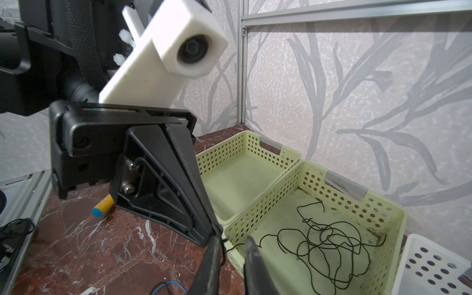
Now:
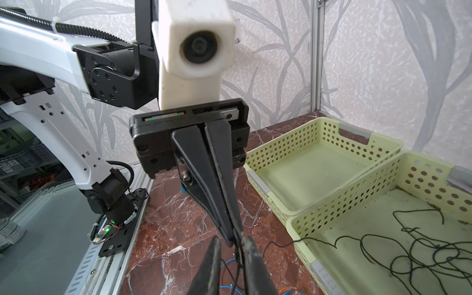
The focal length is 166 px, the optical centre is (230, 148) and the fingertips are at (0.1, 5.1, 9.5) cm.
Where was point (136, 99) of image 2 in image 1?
[27, 102]
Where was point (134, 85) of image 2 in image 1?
[19, 82]
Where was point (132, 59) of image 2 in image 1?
[13, 45]
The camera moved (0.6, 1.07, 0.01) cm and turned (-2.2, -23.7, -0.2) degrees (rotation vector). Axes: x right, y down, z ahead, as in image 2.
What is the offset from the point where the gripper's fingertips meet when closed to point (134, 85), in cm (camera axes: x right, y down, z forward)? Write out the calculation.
In image 1: (19, 82)
Lens distortion: small, but non-square pixels can throw off triangulation
Depth: about 18.3 cm
Right of the camera: about -10.7 cm
Down from the camera: about -6.5 cm
Offset = (right, down, depth) - fingertips = (-10.7, -6.5, 18.3) - (0.1, 5.1, 9.5) = (-10.8, -11.6, 8.8) cm
If I closed now, would that point be between the fingertips? no
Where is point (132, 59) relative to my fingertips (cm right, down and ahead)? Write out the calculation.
In image 1: (13, 45)
Lens distortion: small, but non-square pixels can throw off triangulation
Depth: about 19.5 cm
Right of the camera: about -11.6 cm
Down from the camera: about -9.8 cm
Offset = (right, down, depth) - fingertips = (-11.6, -9.8, 19.5) - (0.1, 5.1, 9.5) = (-11.7, -14.9, 10.0) cm
If I closed now, would that point be between the fingertips? no
